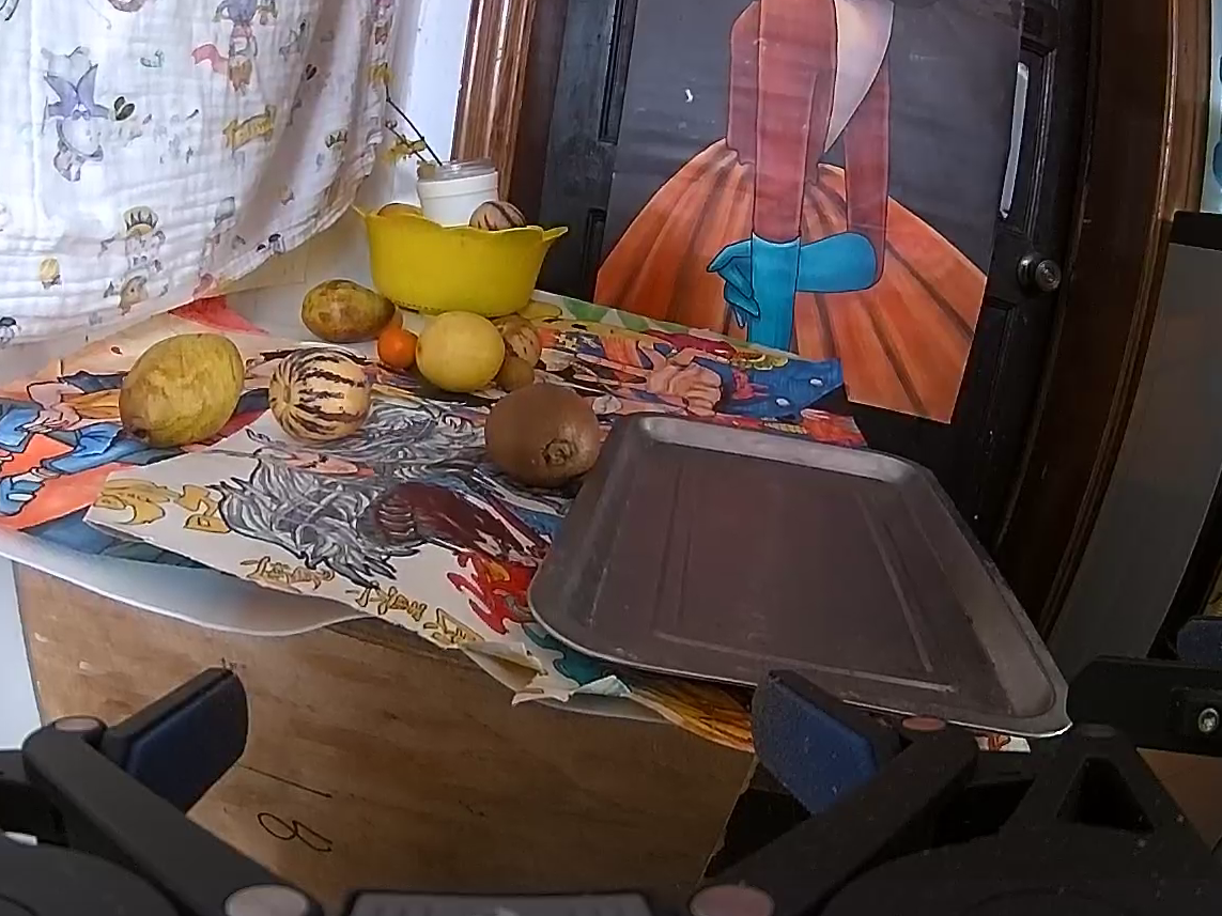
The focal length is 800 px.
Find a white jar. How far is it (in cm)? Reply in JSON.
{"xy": [448, 188], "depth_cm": 73.2}
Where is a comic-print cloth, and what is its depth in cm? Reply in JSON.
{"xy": [2, 44], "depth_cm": 28.6}
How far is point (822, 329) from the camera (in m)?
1.09
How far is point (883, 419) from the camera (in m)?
1.12
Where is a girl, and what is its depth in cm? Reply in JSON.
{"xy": [769, 232], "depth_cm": 105.9}
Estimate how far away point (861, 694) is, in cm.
24.4
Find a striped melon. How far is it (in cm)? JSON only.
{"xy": [318, 391], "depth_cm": 37.7}
